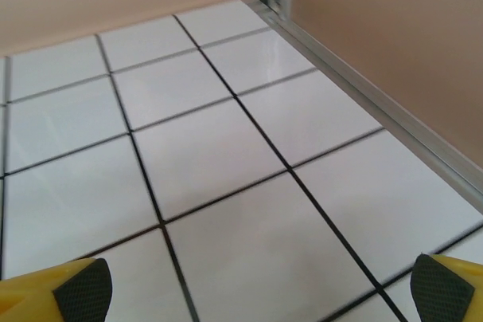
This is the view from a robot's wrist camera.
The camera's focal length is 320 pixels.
How far should the end effector advance along its axis to be level with the metal rail at (382, 115)? Report lengths in centimetres. Answer: 20.3 cm forward.
How big is the sideways gap from the hand to the metal rail at (382, 115), and which way? Report lengths in centimetres. Answer: It's 11.3 cm to the right.
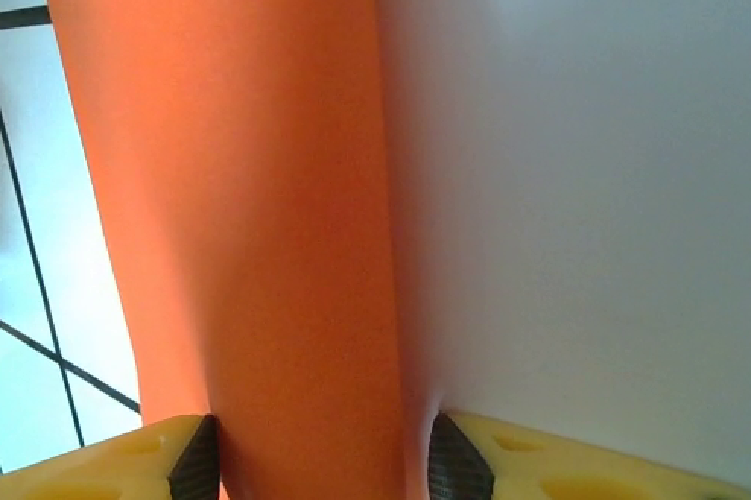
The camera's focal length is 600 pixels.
How big is the sideways gap from the hand to the paper at (228, 154), and which way? Report lengths in centimetres. Answer: It's 1.3 cm to the left.
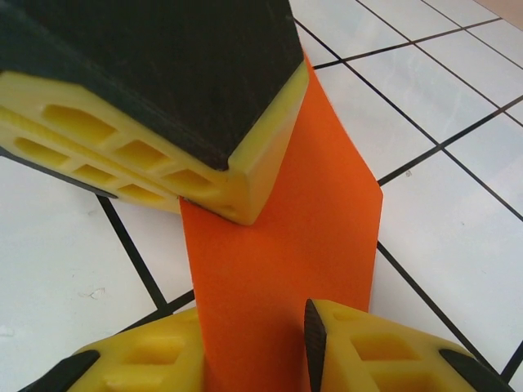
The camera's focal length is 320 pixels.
How big is the sideways gap from the hand to the paper at (287, 245), and which way? Report lengths in centimetres. Answer: It's 0.6 cm to the right.
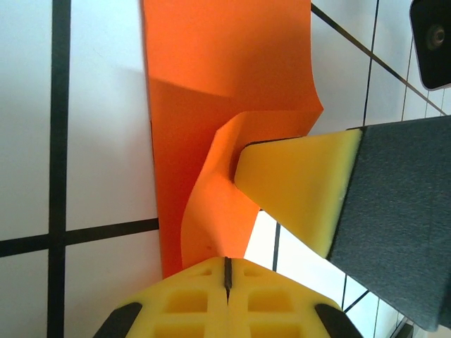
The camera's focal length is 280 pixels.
How big is the sideways gap from the hand to the sheet at (211, 84), and which way? Report lengths in centimetres. Answer: It's 0.6 cm to the left.
